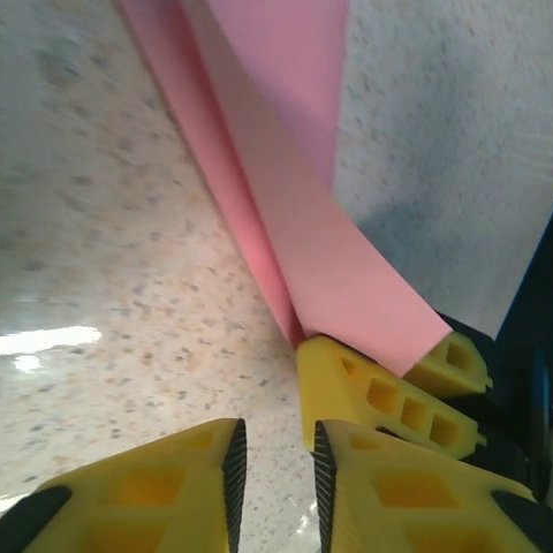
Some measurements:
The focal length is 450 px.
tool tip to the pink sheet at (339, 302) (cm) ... 6.3
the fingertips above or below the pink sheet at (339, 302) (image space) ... below
